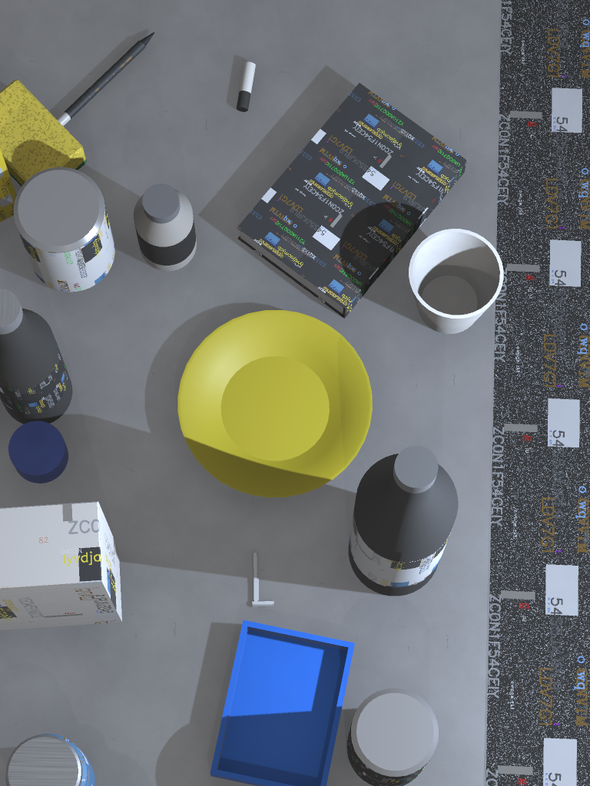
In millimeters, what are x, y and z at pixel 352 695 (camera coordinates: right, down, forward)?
(46, 246, 1646)

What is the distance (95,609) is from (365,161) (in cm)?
45.3

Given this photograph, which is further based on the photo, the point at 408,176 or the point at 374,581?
the point at 408,176

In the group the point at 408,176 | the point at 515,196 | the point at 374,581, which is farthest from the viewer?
the point at 515,196

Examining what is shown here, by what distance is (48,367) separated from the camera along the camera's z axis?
158.2cm

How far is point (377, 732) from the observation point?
4.977 ft

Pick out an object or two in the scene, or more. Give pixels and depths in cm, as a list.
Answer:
- plate (275,404): 170.7 cm
- book (351,199): 173.1 cm

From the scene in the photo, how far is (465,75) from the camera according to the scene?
1.792 meters

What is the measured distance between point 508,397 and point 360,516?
89.0 centimetres

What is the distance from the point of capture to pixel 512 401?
2354mm

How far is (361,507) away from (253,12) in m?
0.537

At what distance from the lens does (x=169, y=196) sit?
64.92 inches

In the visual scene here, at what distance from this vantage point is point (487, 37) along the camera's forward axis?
180.2cm

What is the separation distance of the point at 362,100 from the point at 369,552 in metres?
0.433

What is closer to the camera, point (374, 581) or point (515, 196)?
point (374, 581)

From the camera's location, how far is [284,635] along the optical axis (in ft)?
5.401

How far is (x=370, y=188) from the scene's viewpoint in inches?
68.25

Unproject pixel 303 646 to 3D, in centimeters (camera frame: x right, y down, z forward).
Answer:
(0.7, 20.7, 165.3)
